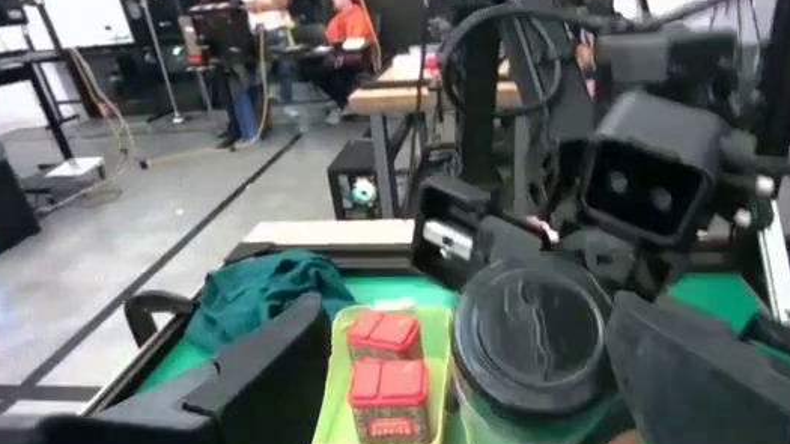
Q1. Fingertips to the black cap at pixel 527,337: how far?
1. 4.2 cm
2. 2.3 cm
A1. 2.

